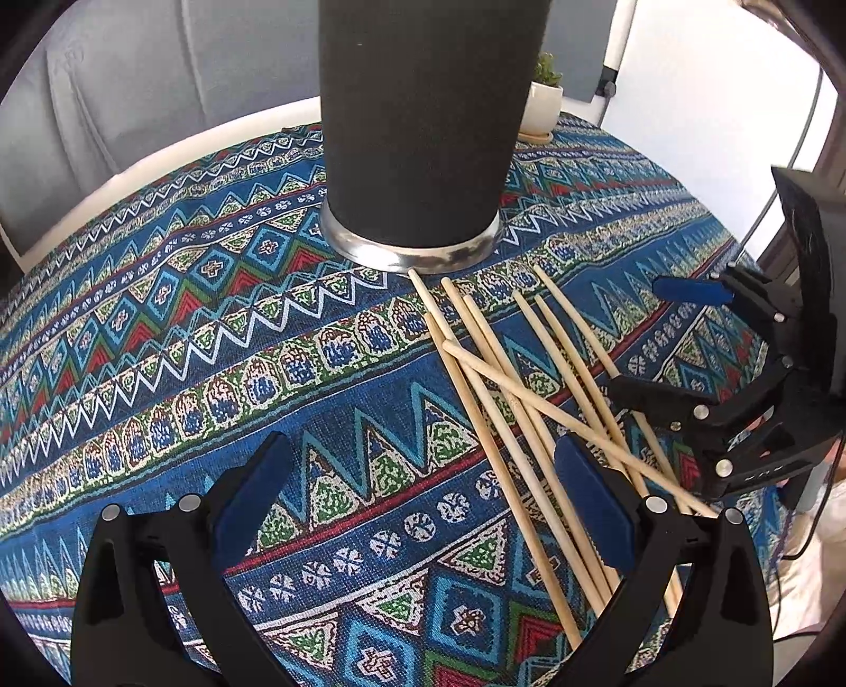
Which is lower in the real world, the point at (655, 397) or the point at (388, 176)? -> point at (655, 397)
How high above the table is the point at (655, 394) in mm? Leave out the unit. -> 24
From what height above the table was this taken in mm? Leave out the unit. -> 122
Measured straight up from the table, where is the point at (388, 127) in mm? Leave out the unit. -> 75
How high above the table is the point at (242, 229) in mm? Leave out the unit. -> 0
